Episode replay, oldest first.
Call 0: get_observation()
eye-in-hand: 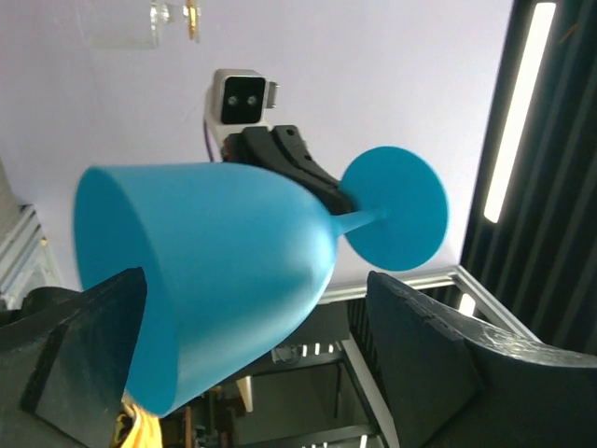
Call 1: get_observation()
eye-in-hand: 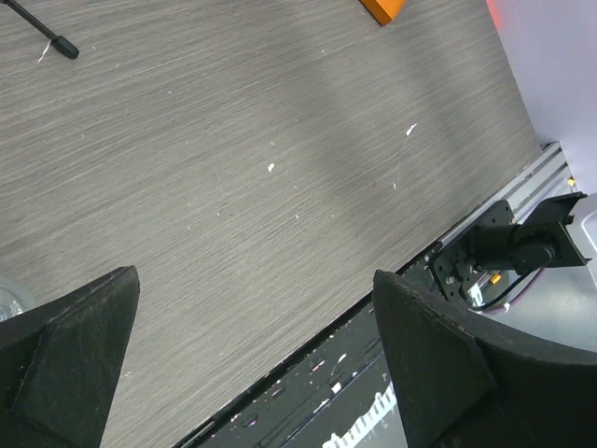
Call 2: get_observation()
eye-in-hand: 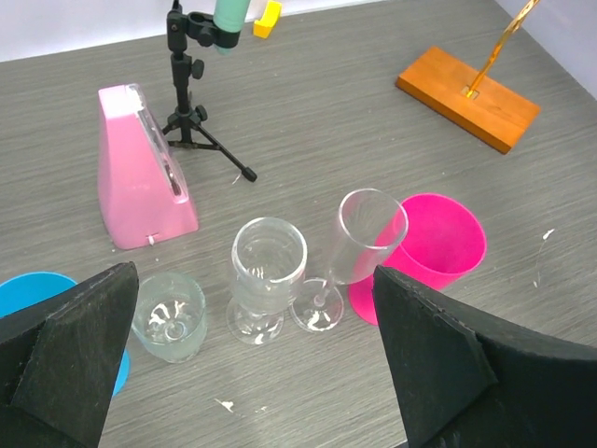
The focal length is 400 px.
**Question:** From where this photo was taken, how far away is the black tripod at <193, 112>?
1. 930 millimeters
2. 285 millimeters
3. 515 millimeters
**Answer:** 3.

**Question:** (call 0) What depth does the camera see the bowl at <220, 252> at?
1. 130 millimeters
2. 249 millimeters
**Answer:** 1.

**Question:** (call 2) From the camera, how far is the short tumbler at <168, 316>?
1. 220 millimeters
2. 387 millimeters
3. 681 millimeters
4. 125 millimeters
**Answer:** 2.

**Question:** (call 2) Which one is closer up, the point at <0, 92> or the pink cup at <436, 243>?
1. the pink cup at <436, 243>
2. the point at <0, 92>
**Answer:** 1.

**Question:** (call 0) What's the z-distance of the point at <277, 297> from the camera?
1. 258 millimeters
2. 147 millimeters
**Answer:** 2.

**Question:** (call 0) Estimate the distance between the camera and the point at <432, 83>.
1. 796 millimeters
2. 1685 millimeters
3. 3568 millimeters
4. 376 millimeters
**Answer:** 1.

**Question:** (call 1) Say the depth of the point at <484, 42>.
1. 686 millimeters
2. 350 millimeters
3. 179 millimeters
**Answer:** 1.

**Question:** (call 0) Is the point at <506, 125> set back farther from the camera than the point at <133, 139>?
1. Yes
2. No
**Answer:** 1.

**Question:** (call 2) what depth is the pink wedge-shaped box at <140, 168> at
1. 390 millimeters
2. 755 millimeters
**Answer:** 1.

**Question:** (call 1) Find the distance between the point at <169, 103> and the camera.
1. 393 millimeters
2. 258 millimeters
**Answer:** 1.

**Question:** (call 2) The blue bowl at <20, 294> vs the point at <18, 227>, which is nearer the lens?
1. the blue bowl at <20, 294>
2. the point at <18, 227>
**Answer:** 1.

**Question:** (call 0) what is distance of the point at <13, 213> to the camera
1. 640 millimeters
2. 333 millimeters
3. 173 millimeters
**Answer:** 1.

